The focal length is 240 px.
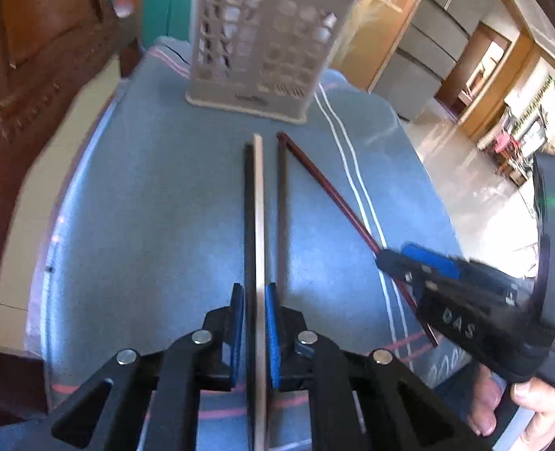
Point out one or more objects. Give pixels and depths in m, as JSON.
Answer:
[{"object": "cream chopstick", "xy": [260, 233], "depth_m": 0.157}]

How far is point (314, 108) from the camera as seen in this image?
278mm

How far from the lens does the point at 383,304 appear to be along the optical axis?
0.161 m

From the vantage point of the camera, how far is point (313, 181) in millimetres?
206

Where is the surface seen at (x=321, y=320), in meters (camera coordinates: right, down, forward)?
(0.028, 0.058, 0.141)

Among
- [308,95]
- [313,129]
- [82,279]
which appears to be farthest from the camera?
[313,129]

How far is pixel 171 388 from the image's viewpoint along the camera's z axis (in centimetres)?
4.9

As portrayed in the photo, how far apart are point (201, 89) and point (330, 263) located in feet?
0.674

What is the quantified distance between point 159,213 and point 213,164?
0.062m

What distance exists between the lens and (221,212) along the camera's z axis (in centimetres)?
16.1

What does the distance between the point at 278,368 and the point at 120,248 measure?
0.110m

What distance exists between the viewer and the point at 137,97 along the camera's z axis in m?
0.176

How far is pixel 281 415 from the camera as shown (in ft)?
0.343

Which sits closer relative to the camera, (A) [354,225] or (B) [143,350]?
(B) [143,350]

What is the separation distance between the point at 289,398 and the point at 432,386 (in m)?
0.129

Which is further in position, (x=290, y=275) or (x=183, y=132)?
(x=183, y=132)

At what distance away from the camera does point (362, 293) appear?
0.160 m

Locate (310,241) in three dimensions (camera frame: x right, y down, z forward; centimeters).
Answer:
(2.3, 1.1, 16.9)
